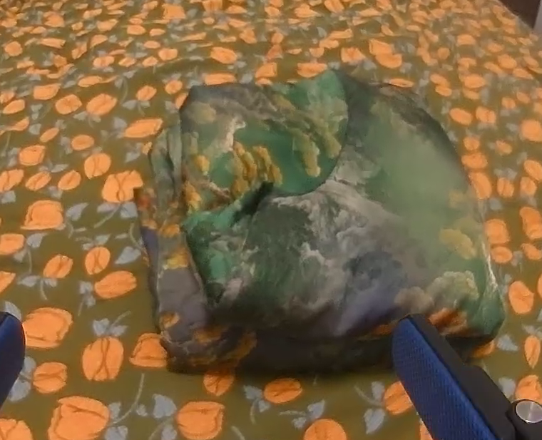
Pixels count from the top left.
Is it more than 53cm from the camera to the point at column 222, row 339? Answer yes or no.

No

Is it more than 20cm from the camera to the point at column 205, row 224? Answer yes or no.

Yes

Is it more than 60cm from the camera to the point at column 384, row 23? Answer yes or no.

Yes

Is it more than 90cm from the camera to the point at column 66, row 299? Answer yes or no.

No

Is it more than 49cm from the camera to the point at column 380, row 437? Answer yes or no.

No

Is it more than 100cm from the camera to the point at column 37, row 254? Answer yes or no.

No

